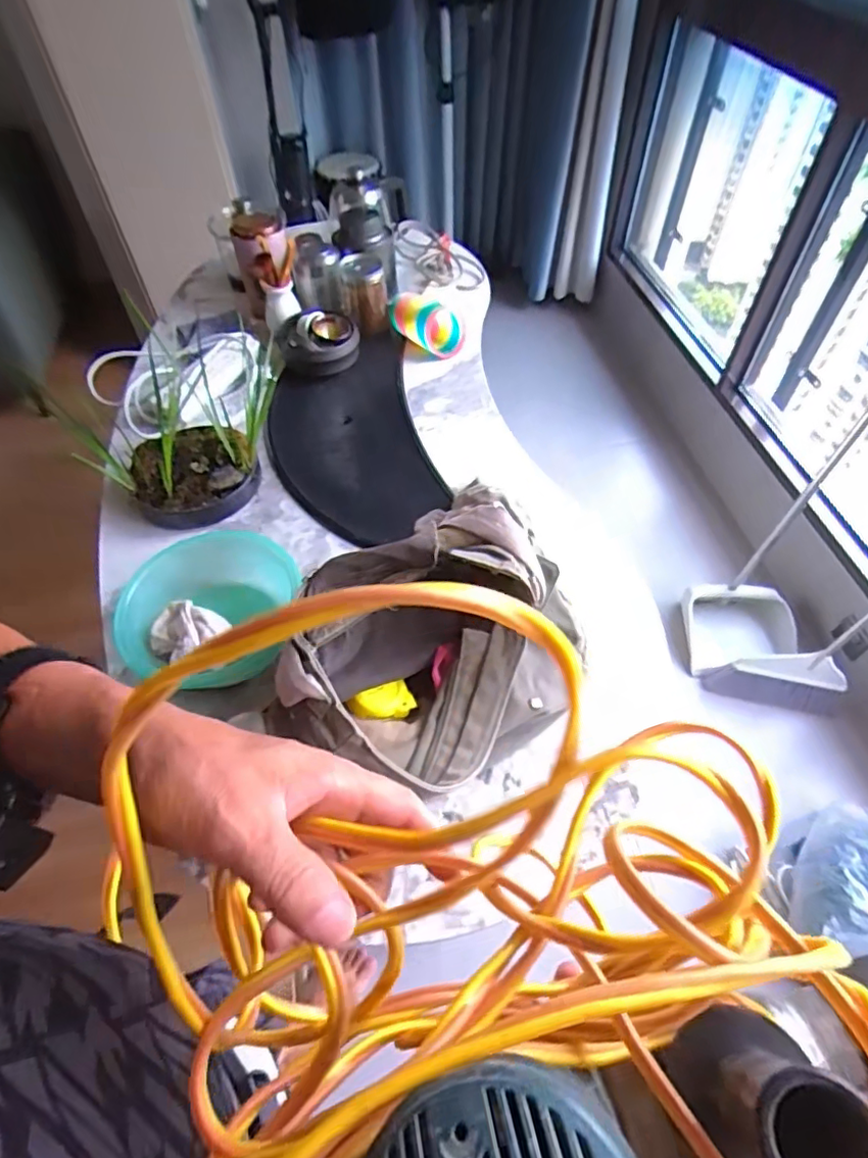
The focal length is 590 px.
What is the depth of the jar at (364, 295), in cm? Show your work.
Edge pixels: (361, 253), (368, 336)
Physical size: about 16.3 cm
Size in the image = sqrt((368 - 361)^2 + (336 - 253)^2) = 83 px
Distance from the camera = focal length * physical size / size in the image = 590 * 16.3 / 83 = 115.9 cm
